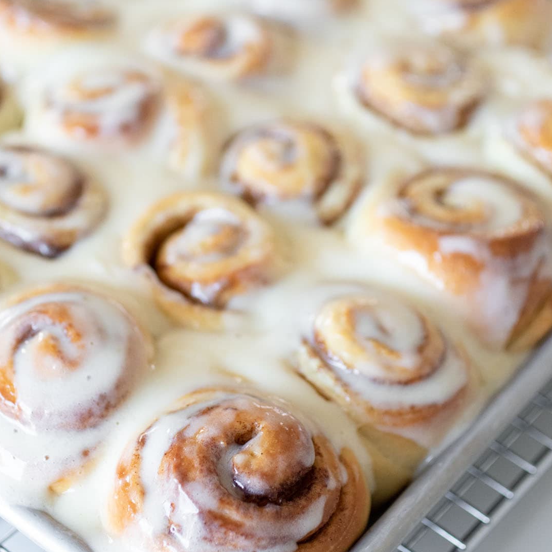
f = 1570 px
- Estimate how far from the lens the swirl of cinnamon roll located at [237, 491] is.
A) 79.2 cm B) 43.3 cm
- B
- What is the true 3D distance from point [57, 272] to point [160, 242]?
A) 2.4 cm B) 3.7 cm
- B
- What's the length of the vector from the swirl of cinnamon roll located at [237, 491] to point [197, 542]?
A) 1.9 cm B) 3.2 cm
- A
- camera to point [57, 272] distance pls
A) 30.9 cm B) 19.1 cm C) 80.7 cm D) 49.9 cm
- D
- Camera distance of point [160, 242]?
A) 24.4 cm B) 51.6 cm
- B
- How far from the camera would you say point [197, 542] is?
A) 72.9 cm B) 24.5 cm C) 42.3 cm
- C
